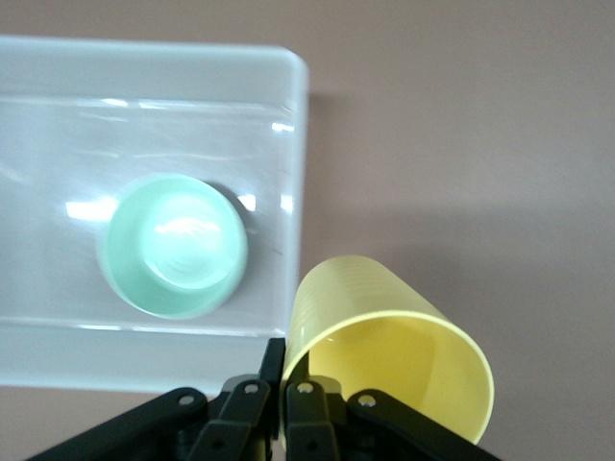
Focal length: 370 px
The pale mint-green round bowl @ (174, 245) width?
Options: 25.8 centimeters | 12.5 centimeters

12.5 centimeters

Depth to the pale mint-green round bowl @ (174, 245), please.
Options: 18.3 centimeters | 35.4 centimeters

35.4 centimeters

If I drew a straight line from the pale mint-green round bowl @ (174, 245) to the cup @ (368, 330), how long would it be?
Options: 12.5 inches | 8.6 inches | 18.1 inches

8.6 inches

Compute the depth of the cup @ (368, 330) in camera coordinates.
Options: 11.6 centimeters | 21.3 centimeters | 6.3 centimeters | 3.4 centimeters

21.3 centimeters

